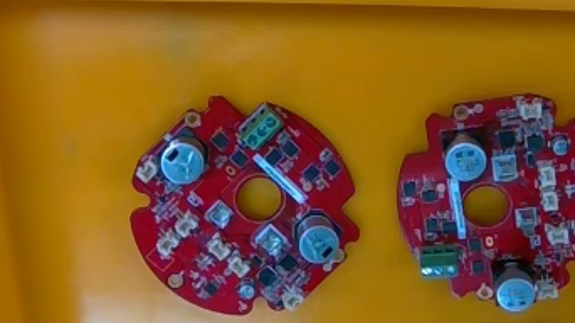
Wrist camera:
> Tell me if the circuit board at <192, 227> would slide into a 4 cm opening without touching the sides.
No
> Estimate the camera's range to the circuit board at <192, 227>. Round it.
About 27 cm
